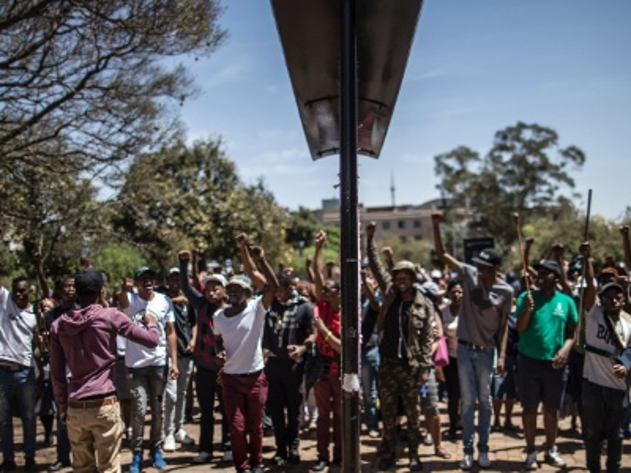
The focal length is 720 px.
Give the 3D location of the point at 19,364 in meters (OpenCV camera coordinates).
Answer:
(-2.99, 1.30, 7.39)

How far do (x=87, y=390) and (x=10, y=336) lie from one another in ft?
8.34

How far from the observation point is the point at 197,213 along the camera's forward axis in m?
26.4

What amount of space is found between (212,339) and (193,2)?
495cm

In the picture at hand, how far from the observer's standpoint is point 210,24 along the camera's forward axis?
10489 mm

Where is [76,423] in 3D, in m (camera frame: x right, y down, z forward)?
(-1.77, 1.38, 5.38)

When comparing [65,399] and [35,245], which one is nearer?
[65,399]

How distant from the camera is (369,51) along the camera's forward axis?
2.32 m

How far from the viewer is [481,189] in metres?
51.3

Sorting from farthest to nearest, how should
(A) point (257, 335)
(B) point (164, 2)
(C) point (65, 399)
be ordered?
(B) point (164, 2) → (A) point (257, 335) → (C) point (65, 399)

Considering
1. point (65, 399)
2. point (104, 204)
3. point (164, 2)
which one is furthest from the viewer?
point (104, 204)

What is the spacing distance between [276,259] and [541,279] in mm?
24320

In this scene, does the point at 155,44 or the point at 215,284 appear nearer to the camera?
the point at 215,284

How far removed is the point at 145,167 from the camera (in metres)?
12.1

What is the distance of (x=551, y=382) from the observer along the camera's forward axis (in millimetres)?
7082

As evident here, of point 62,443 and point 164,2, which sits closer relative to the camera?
point 62,443

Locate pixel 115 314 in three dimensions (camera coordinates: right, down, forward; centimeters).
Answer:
(-150, 59, 548)

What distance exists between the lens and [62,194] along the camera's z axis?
11032mm

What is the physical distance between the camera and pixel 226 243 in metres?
28.1

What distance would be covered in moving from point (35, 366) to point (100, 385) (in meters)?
3.00

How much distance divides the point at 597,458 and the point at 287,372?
3.07 meters

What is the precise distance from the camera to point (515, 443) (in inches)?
330

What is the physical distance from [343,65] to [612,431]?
5406mm
